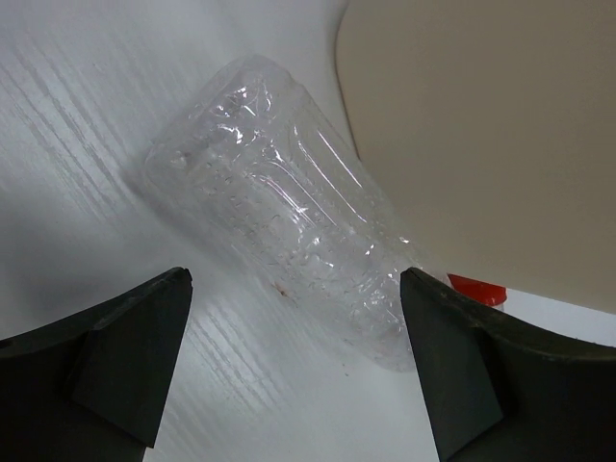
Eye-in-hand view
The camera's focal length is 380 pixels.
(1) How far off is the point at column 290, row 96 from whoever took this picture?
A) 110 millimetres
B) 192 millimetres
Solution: B
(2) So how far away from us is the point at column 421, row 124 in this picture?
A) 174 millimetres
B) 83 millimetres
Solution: A
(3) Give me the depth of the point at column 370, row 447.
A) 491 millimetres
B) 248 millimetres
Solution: B
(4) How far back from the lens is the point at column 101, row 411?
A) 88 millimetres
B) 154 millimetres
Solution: A
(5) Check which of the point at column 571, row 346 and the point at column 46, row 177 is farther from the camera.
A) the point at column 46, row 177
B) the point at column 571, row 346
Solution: A
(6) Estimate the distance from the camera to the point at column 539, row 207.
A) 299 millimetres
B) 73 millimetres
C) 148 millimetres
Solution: C
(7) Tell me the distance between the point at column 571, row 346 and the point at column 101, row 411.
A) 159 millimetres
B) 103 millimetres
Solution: B
